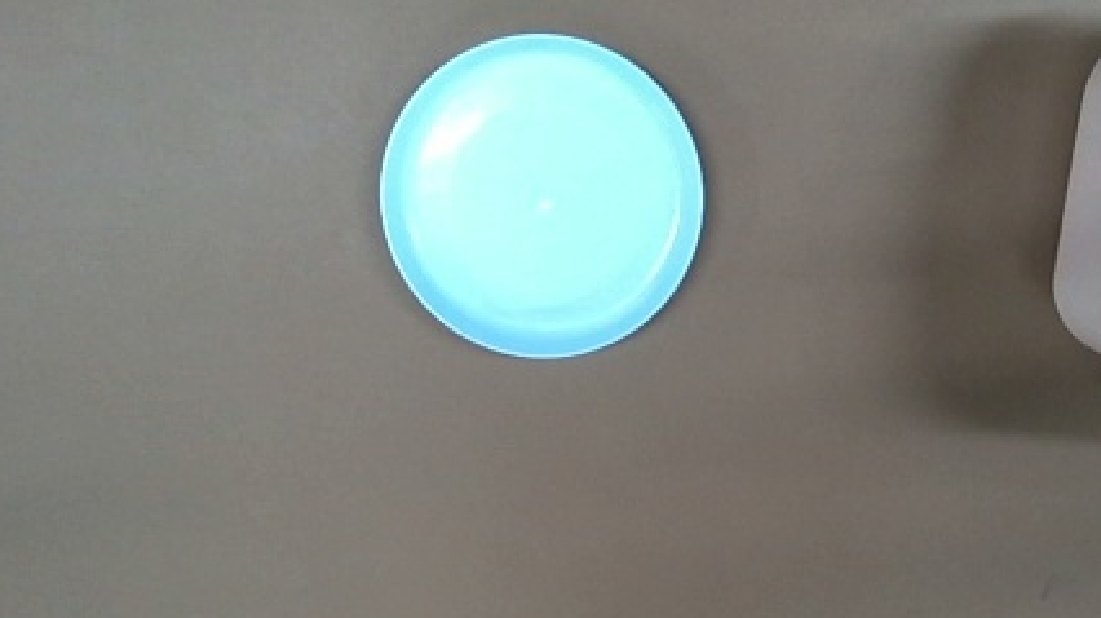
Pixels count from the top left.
Side to side, the width of the blue plate is about nineteen centimetres.
The photo places the blue plate at a depth of fifty-nine centimetres.
